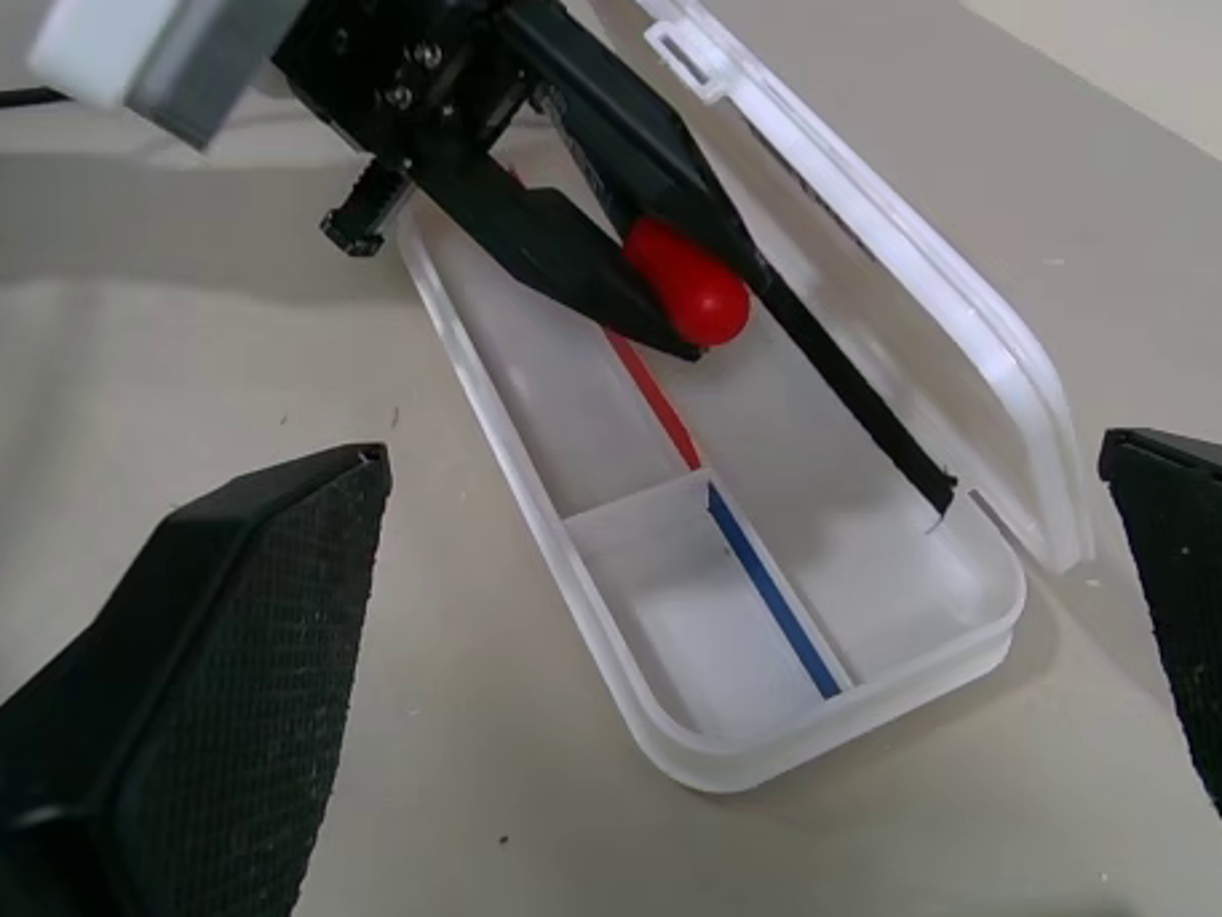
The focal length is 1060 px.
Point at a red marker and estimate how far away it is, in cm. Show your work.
Location: (707, 303)
Edge pixels: (631, 227), (736, 333)
Size in pixels = √((736 - 631)² + (333 - 227)²) = 149 px
Physical size ≈ 3.2 cm
Distance from the camera = focal length · physical size / size in pixels = 1060 · 3.2 / 149 = 22.8 cm
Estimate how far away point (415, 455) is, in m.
0.247
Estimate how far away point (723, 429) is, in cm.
25.2
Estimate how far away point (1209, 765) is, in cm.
8.2
